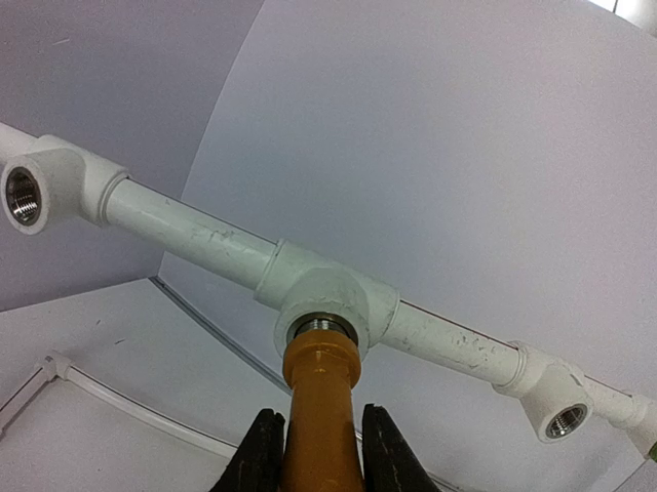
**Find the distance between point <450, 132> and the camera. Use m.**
Its depth is about 0.527 meters.

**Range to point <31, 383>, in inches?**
It's roughly 13.8 inches from the lens.

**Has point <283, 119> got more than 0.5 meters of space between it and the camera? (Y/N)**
Y.

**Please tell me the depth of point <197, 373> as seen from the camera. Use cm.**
About 58.1 centimeters from the camera.

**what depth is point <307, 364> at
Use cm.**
11.0 centimeters.

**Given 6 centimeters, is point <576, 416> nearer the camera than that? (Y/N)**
N.

